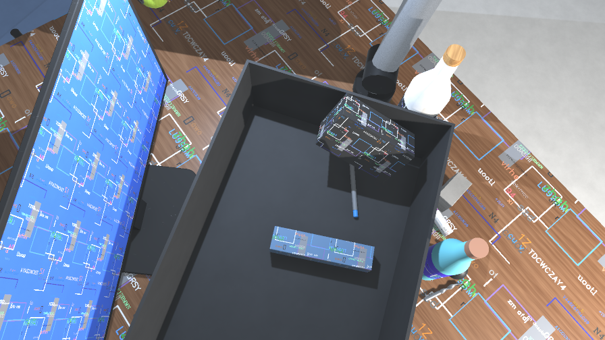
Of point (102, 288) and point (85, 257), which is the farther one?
point (102, 288)

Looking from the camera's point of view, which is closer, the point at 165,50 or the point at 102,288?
the point at 102,288

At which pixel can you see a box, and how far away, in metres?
(322, 249), 0.779 metres

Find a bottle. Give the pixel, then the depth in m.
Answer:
[452,257], 0.659 m

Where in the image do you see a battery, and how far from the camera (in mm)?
[442, 224], 833 mm

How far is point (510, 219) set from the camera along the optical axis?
86.6cm

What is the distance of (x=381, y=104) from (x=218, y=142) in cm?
30.3

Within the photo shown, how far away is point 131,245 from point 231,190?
0.220 metres

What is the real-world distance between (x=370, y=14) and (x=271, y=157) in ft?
1.494

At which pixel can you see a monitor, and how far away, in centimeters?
(87,181), 55.7 centimeters

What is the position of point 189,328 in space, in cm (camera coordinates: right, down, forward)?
(-20.9, 29.4, 75.9)

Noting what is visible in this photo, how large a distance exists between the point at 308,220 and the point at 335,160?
0.476 ft

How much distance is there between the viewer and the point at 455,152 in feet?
2.986

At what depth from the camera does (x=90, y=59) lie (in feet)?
1.741

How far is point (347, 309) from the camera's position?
30.90 inches

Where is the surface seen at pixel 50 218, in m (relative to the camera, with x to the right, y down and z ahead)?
(-0.296, 0.058, 0.482)

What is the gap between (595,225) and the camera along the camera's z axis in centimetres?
87.2

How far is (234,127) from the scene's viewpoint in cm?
81.2

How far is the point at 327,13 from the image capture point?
3.335 feet

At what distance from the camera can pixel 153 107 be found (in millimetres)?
775

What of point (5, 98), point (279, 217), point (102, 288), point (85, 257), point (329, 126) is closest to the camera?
point (85, 257)
